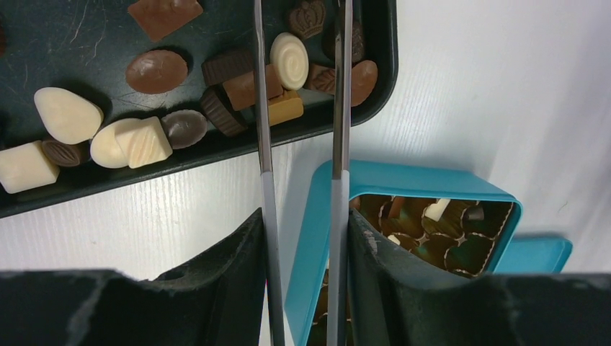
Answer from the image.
<question>How far are the chocolate at (x=155, y=73) and the teal box at (x=376, y=178) from each other, in cm? Roughly is fine. Leave out the unit.</question>
<answer>17</answer>
<question>Estimate depth: the teal box at (x=376, y=178). Give it in cm. Roughly is fine. Leave out the unit.</question>
<answer>24</answer>
<question>The chocolate at (x=155, y=73) — real length, in cm? Roughly is fine. Leave out the unit.</question>
<answer>4</answer>
<question>Exceeds 5 cm in width: the chocolate at (x=155, y=73)?</question>
<answer>No.</answer>
